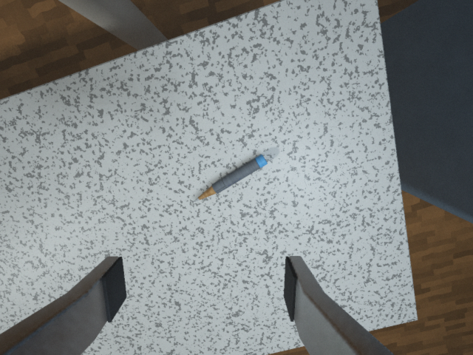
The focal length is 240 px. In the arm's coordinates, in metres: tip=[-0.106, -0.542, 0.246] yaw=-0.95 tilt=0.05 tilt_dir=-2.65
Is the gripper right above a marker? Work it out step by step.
Marker: pixel (234, 177)
Where the gripper would land: (226, 164)
Gap right in the picture ≈ 0.012 m
Gap up in the picture ≈ -0.013 m
Picture right, in the arm's axes = (cos(yaw), sin(yaw)) = (cos(-0.95), sin(-0.95)) = (0.582, -0.813)
Picture up, in the arm's axes = (-sin(yaw), cos(yaw)) = (0.813, 0.582)
Move = gap right · picture right + gap up · picture up = 0.012 · (0.582, -0.813) + (-0.013) · (0.813, 0.582) = (-0.004, -0.017) m
Goal = tip + move = (-0.106, -0.542) + (-0.004, -0.017) = (-0.110, -0.559) m
Distance to move = √((-0.004)² + (-0.017)²) = 0.017 m
Lined up (within 0.02 m)? 0.017 < 0.02, so yes
